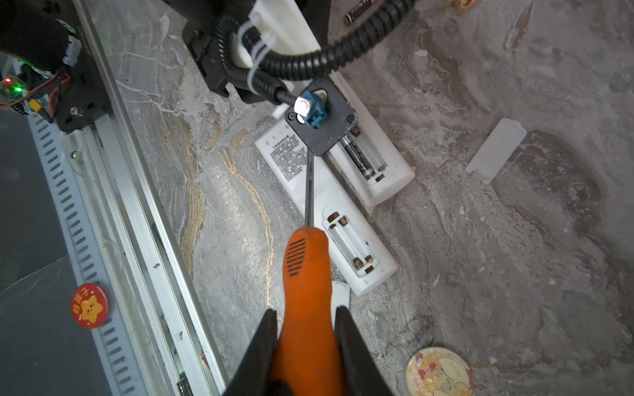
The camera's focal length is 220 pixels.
- Which of the white battery cover at (x=495, y=151) and the orange-handled screwdriver at (x=307, y=274) is at the greater distance from the camera?
- The white battery cover.
- What's the biggest dimension of the white battery cover at (x=495, y=151)?
- 6.3 cm.
- Find the distance between the round badge at (x=438, y=372) and the camera.
- 20.4 cm.
